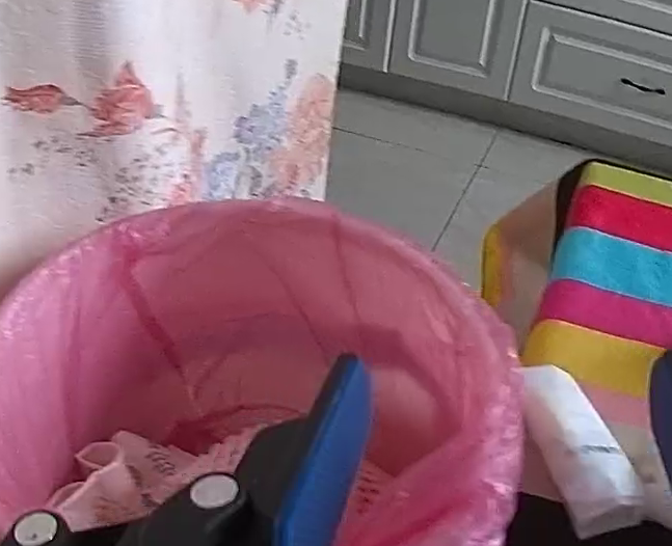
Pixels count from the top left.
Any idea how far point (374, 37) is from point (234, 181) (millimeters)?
1472 millimetres.
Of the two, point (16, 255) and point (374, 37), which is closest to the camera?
Point (16, 255).
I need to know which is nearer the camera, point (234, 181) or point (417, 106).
Point (234, 181).
